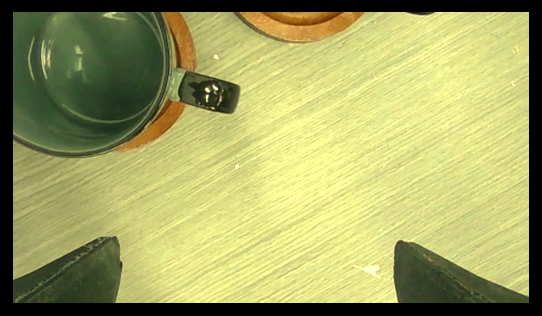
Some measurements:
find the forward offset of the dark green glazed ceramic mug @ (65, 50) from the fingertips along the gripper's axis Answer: 15.9 cm
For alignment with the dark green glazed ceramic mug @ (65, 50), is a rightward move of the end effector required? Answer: no
